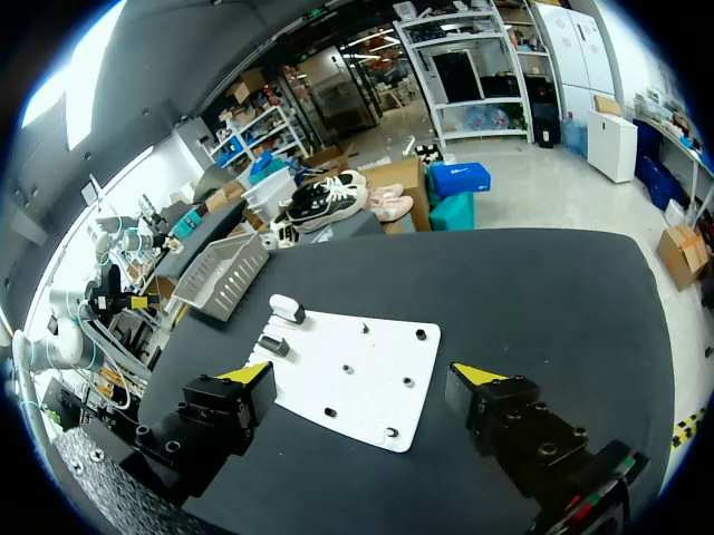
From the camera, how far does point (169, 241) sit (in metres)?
1.284

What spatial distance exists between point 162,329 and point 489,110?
202.03 inches

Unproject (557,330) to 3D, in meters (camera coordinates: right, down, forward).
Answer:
(0.233, 0.061, 0.205)

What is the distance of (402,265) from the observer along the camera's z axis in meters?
0.381

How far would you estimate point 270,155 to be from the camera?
2.326 meters

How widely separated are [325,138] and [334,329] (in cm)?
391.2

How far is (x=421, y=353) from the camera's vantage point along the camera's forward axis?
0.859 ft

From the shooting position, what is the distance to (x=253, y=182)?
2.400 meters

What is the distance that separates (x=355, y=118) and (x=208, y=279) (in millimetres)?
4894

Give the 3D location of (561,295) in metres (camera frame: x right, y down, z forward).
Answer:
(0.262, 0.021, 0.227)

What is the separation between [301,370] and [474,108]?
3.176 m

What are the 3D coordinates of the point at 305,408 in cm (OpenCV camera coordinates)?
(-7.4, 16.8, 26.8)

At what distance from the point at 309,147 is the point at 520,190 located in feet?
9.985

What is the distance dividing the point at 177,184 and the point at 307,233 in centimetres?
473.0

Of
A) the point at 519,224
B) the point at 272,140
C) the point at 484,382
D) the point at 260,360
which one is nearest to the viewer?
the point at 484,382

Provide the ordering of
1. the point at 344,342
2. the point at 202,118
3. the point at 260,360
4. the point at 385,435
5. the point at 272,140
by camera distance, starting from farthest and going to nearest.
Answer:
the point at 202,118
the point at 272,140
the point at 260,360
the point at 344,342
the point at 385,435

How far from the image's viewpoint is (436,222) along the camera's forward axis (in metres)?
1.157

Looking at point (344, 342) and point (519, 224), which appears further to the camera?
point (519, 224)

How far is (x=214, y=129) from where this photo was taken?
11.980 feet

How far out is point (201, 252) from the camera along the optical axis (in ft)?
3.746

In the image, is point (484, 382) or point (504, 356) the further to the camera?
point (504, 356)

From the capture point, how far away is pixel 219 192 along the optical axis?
2.006 metres

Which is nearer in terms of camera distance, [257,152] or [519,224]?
[519,224]
